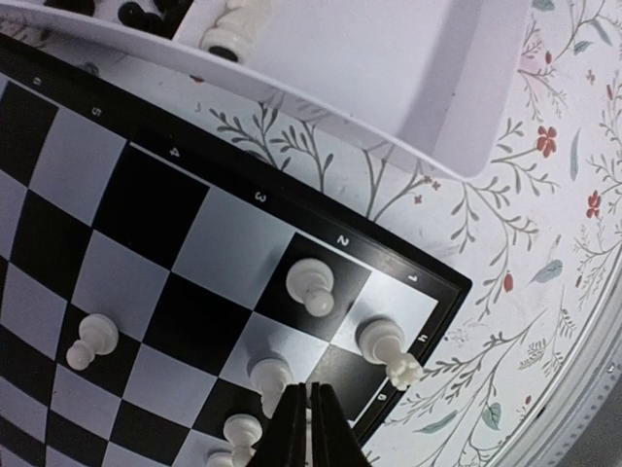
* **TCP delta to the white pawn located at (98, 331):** 7.4 cm to the left, 1.3 cm up and 0.9 cm forward
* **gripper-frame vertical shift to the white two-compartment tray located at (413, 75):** 9.1 cm up
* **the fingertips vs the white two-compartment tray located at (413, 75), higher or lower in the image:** lower
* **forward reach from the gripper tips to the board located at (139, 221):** 2.9 cm
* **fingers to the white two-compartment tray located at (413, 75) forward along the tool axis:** 7.4 cm
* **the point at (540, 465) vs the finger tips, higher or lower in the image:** lower
